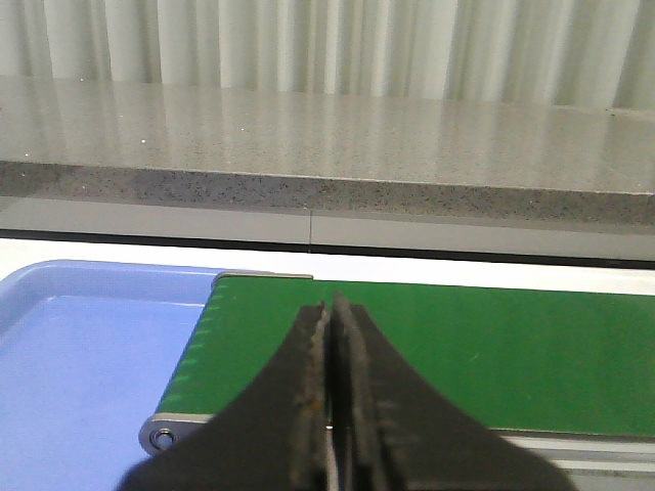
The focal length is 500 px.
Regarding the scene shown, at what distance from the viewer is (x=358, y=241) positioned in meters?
0.619

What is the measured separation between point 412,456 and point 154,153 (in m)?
0.620

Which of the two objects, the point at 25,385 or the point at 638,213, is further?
the point at 638,213

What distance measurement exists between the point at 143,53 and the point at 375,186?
717 mm

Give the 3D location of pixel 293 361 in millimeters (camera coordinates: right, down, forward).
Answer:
(-6, 25, 91)

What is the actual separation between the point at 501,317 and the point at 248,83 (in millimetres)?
840

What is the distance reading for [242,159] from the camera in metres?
0.621

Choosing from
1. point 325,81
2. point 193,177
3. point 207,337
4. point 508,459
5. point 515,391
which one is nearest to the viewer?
point 508,459

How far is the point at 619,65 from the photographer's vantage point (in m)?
0.983

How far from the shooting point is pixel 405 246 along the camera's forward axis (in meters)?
0.620

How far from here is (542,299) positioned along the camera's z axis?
15.46 inches

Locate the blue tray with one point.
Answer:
(73, 347)

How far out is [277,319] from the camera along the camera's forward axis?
0.355m

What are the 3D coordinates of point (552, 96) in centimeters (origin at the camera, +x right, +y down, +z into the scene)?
(45.5, -25.6, 102.7)

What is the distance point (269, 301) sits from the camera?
375mm

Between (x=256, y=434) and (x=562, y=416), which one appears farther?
(x=562, y=416)

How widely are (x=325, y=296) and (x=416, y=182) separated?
0.775ft

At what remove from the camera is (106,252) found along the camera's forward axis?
588 mm

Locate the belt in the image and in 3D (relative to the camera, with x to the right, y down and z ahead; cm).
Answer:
(461,347), at (8.8, 8.2, 33.3)
